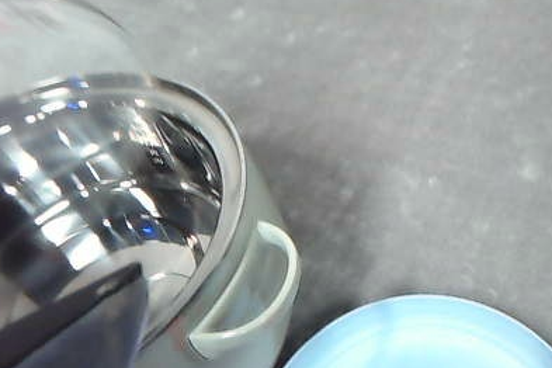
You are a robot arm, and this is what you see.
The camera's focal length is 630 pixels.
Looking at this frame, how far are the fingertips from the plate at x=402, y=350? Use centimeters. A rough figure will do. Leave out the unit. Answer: 29
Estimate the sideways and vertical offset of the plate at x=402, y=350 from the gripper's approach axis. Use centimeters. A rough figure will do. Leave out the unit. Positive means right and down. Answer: [2, 19]
